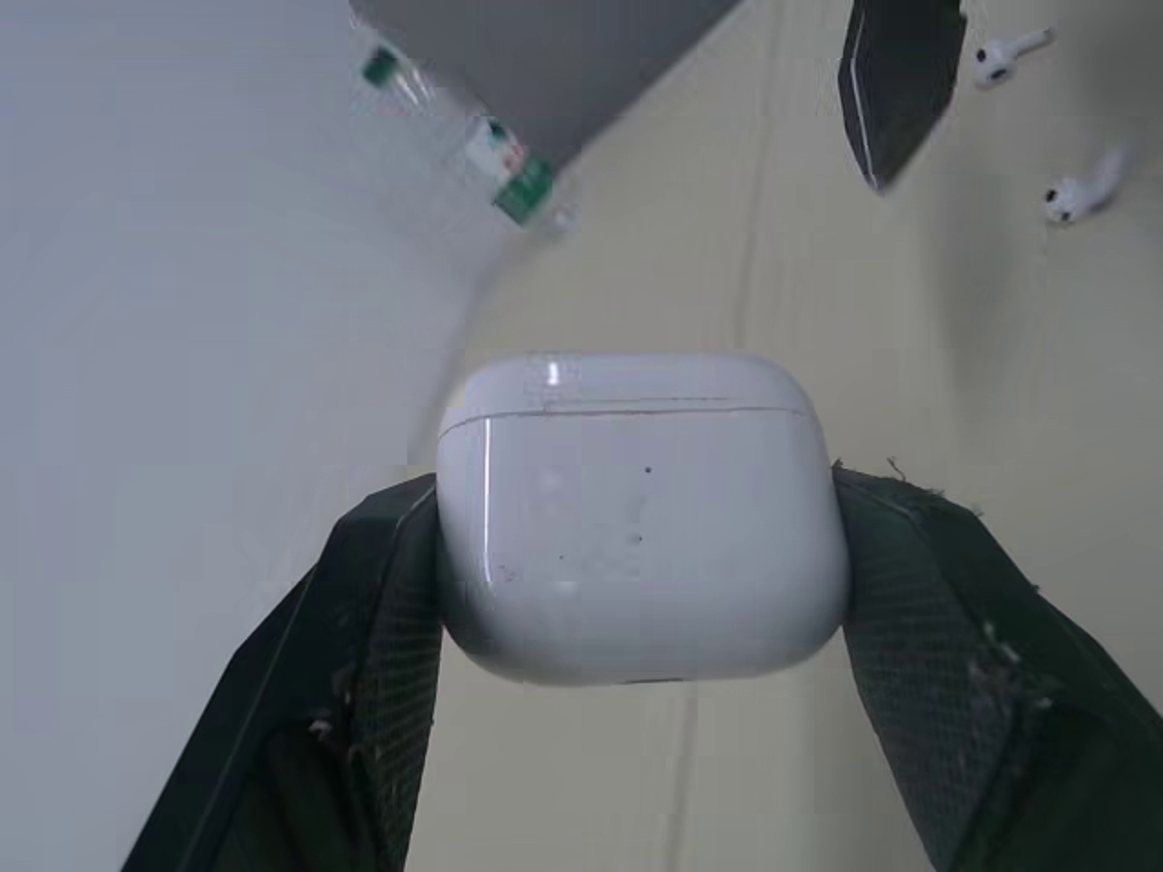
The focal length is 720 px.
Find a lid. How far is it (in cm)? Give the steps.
Pixel: (535, 382)
Opposite edges: (456, 396), (792, 376)
Size in the image = √((792 - 456)² + (396 - 376)²) = 337 px
True size ≈ 4.5 cm
Depth = focal length · true size / size in the image = 720 · 4.5 / 337 = 9.6 cm
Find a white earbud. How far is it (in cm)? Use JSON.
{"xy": [1073, 198], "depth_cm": 23.9}
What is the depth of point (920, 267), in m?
0.281
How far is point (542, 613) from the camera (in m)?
0.081
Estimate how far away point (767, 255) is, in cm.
38.5
